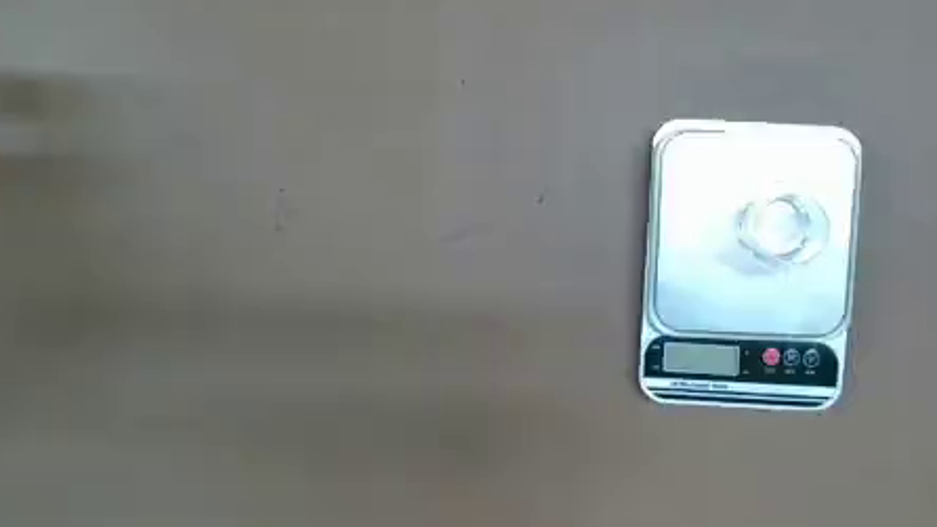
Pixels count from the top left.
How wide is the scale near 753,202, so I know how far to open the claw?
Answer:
around 0.144 m
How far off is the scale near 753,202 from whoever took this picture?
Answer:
around 0.565 m
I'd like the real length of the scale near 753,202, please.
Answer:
around 0.202 m
